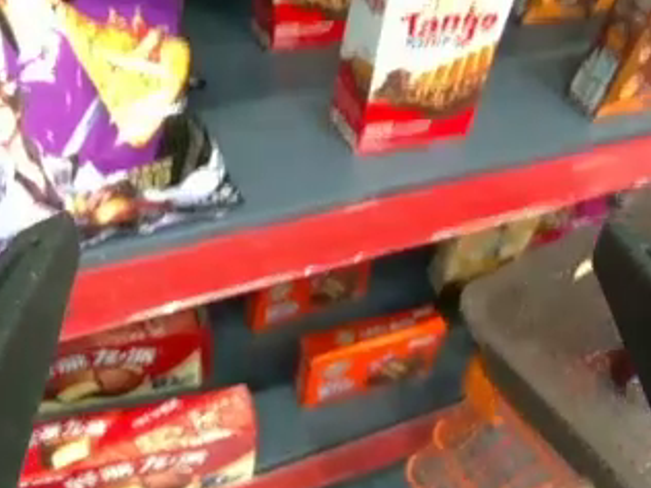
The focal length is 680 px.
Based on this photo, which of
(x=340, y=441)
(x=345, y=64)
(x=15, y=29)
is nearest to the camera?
(x=15, y=29)

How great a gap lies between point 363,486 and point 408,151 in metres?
0.794

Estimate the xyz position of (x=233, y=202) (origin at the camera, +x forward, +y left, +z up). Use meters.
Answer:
(0.439, 0.060, 0.026)

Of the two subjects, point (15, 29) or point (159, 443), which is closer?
point (15, 29)

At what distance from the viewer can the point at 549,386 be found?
47.4cm

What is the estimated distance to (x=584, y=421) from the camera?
457mm

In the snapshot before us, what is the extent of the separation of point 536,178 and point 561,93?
107mm

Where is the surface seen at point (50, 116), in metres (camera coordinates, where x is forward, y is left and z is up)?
(0.353, 0.146, 0.067)

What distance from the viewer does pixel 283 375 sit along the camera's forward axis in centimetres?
84.1

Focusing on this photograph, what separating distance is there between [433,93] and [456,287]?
507 mm

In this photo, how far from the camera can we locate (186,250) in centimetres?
42.4

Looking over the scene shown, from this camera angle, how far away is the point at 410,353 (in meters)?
0.828

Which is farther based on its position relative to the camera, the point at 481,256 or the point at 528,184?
the point at 481,256

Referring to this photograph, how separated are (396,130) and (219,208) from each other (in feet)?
0.491

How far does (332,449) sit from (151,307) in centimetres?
43.8

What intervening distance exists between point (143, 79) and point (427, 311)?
52.8 cm

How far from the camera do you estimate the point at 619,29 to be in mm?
539

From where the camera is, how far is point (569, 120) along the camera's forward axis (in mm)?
576

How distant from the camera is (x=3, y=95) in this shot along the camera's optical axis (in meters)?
0.342

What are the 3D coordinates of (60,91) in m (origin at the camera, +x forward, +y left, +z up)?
(0.354, 0.140, 0.080)

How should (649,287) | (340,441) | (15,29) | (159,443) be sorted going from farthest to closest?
(340,441) → (159,443) → (15,29) → (649,287)

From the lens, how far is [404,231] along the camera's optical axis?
49.9cm
